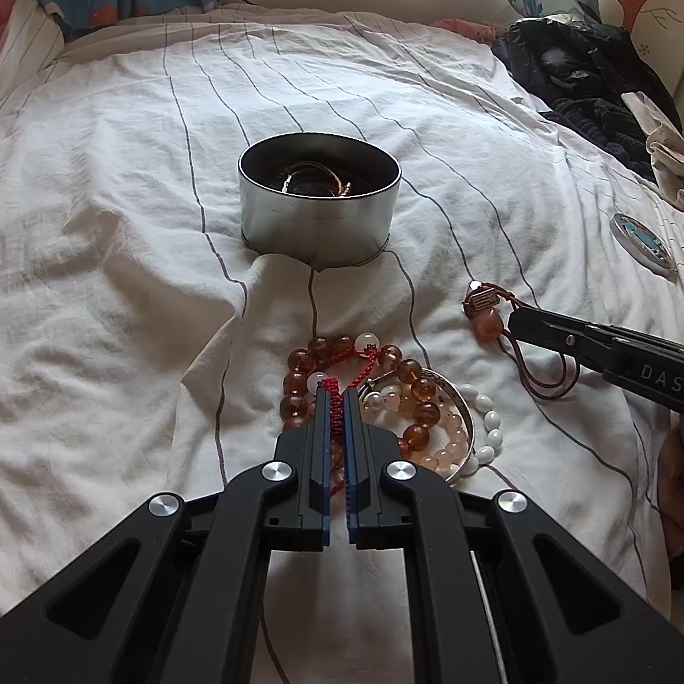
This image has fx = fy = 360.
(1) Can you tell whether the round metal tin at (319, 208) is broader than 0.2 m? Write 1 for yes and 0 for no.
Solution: 0
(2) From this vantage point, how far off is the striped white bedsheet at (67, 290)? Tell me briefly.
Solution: Roughly 0.151 m.
